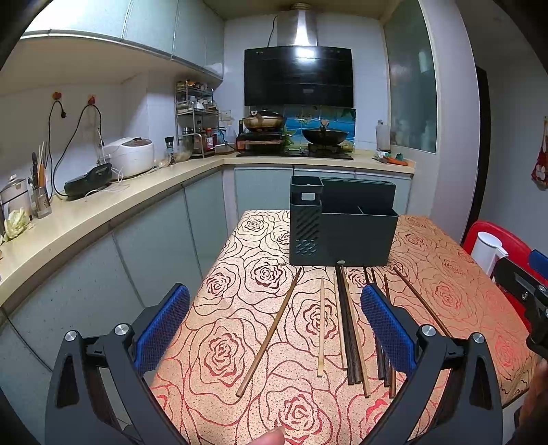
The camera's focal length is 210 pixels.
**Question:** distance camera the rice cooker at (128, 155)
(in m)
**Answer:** Looks like 0.816 meters.

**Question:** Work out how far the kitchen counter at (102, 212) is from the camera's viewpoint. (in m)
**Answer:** Roughly 0.437 meters.

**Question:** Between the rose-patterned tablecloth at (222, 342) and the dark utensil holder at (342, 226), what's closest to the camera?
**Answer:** That's the rose-patterned tablecloth.

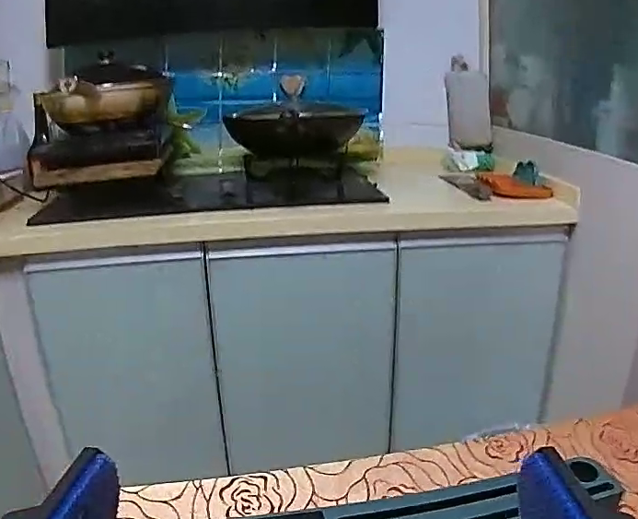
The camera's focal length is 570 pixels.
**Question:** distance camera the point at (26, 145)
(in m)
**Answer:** Looks like 1.389 meters.

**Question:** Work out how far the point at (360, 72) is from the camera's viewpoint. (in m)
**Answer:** Roughly 1.504 meters.

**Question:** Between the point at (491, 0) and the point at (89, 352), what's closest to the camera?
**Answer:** That's the point at (89, 352).

